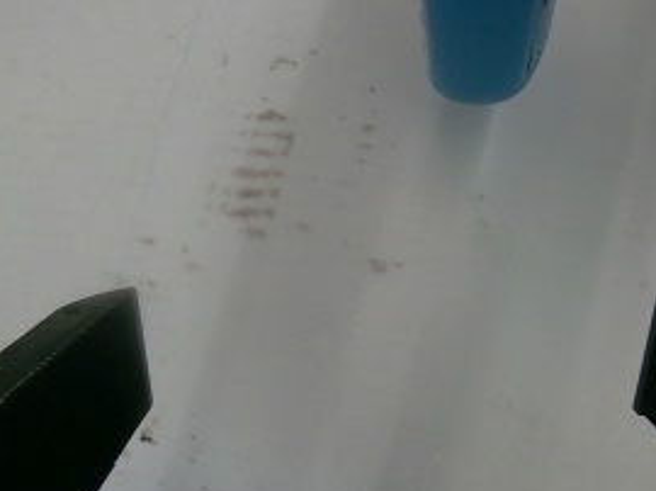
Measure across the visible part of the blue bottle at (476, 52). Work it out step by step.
Real size ≈ 4.5 cm
Edge pixels: (428, 52), (540, 52)
Size in pixels = 540 - 428 = 112 px
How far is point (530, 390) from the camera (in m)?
0.239
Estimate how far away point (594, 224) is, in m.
0.250
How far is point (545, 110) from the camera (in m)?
0.266
